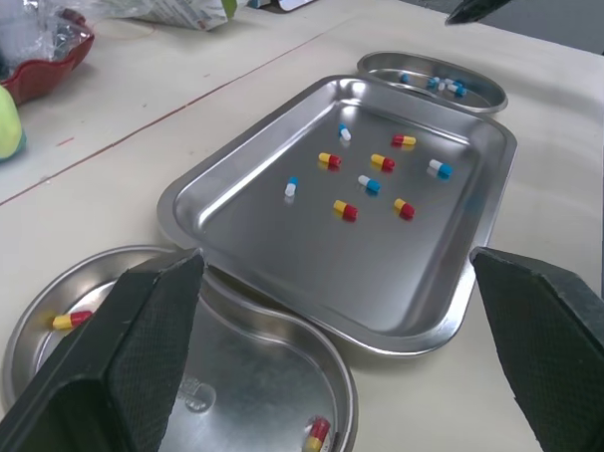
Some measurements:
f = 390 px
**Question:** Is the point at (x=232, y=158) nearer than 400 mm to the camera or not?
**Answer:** yep

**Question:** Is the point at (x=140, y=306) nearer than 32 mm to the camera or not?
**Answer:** nope

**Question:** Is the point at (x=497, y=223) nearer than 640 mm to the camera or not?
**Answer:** yep

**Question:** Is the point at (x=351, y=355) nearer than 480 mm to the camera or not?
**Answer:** yep

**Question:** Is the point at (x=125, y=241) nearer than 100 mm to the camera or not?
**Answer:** nope

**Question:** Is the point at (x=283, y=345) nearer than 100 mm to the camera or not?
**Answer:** nope

